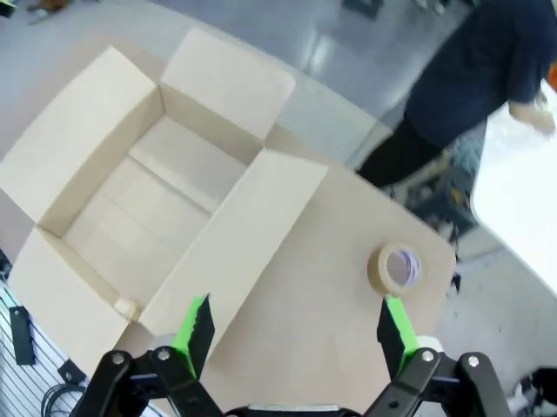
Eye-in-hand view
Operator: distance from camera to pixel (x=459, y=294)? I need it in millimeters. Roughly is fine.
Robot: The depth is 1544 millimeters.
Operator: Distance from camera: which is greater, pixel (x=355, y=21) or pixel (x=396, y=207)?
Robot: Pixel (x=355, y=21) is the farther one.
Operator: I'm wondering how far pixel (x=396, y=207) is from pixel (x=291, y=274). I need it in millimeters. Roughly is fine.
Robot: Straight line: 274 millimeters.
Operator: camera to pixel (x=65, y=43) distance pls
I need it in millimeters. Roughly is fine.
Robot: I'd estimate 1691 millimeters.
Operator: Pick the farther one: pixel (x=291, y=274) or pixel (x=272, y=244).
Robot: Pixel (x=291, y=274) sits farther back.
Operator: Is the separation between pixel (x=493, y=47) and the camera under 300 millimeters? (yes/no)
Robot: No
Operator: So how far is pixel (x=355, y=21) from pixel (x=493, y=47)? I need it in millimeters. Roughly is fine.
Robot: Estimated: 2064 millimeters.
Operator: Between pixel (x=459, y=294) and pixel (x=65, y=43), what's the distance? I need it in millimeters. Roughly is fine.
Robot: approx 3196 millimeters
